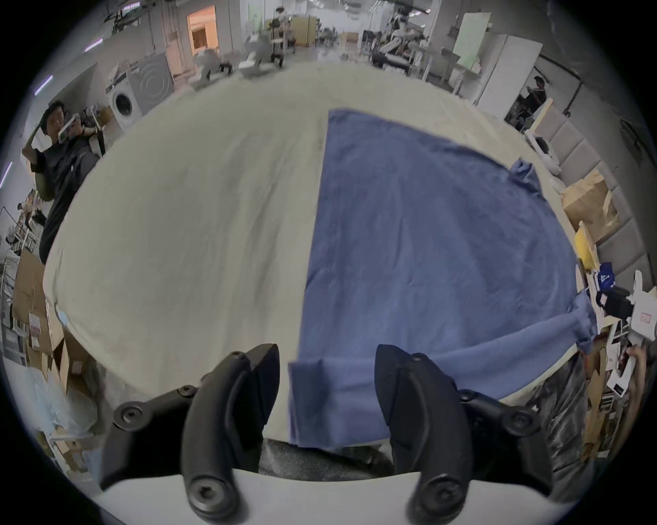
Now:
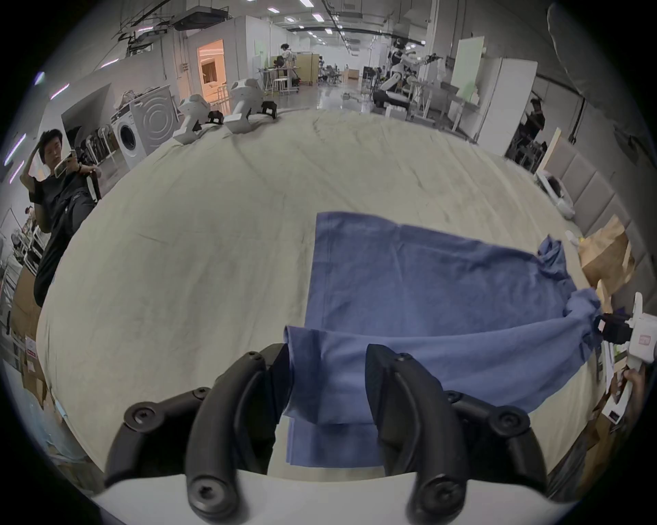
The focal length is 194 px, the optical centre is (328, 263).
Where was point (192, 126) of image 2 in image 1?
[205, 74]
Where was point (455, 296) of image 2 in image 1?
[431, 161]
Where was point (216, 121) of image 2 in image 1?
[226, 70]
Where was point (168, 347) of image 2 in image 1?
[212, 180]
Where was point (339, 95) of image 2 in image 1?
[337, 56]
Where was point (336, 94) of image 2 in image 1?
[334, 54]
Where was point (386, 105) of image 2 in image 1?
[385, 66]
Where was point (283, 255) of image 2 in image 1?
[306, 129]
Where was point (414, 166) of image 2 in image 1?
[403, 100]
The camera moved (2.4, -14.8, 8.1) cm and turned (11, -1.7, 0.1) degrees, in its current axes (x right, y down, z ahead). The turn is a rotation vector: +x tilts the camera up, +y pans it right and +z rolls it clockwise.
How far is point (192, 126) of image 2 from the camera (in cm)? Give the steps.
Same point in image 1: (205, 74)
Lens distortion: too large to triangulate
Depth ≈ 45.8 cm
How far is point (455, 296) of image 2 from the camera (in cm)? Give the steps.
Same point in image 1: (431, 161)
Lens distortion: too large to triangulate
Depth ≈ 19.1 cm
